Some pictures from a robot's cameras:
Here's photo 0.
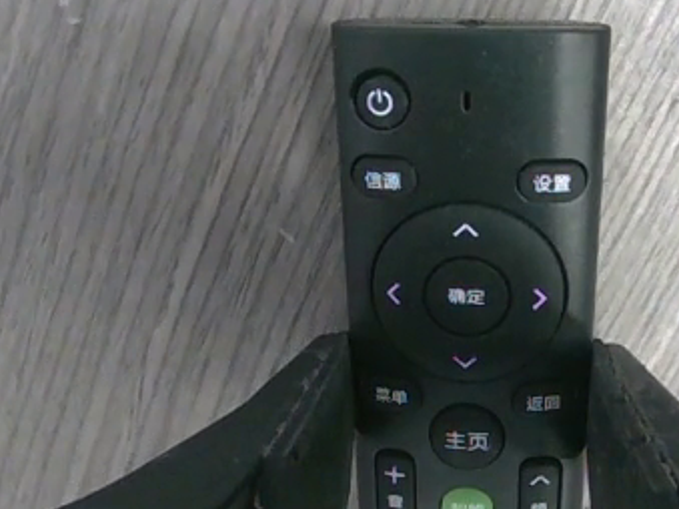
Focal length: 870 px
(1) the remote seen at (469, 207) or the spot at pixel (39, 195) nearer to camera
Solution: the remote seen at (469, 207)
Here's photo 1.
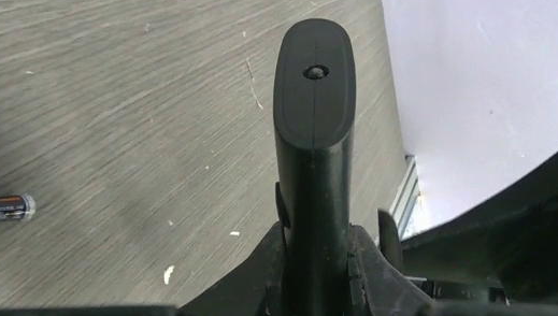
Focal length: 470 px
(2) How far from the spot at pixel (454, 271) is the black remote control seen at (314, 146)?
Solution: 165 millimetres
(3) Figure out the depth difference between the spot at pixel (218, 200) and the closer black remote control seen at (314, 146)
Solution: 219 millimetres
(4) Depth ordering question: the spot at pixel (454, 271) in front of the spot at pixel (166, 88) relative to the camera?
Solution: yes
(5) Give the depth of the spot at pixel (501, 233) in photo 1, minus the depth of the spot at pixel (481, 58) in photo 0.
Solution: 81 millimetres
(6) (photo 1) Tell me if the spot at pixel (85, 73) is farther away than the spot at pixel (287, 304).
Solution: yes
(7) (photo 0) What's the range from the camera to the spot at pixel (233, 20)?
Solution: 137 millimetres
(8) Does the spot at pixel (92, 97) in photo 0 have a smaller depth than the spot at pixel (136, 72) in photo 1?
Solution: yes
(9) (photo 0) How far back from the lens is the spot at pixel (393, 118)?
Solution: 122 millimetres
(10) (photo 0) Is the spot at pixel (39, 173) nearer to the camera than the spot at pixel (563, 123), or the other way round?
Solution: the spot at pixel (563, 123)
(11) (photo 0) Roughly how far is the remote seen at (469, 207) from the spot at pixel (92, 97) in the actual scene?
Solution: 63 millimetres
